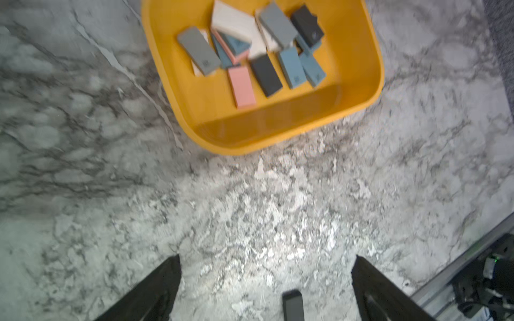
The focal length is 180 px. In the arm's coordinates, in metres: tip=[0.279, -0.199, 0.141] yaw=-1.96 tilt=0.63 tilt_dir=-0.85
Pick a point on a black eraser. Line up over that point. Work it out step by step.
Black eraser: at (293, 304)
Spot straight below the gripper: (230, 217)
Error right in the image ≈ 0.078 m
Error up in the image ≈ -0.102 m
Image right, in the arm's axes = (cos(yaw), sin(yaw)) = (cos(-1.96), sin(-1.96)) = (-0.379, -0.925)
Image up, in the arm's axes = (-sin(yaw), cos(yaw)) = (0.925, -0.379)
Move = error right · image right + error up · image up = 0.078 · (-0.379, -0.925) + (-0.102) · (0.925, -0.379) = (-0.124, -0.033) m
Goal = tip + move = (0.279, -0.199) + (-0.124, -0.033) = (0.155, -0.232) m
Distance to move = √((-0.124)² + (-0.033)²) = 0.128 m
Lined up to begin with (within 0.02 m)? 0.128 ≥ 0.02, so no
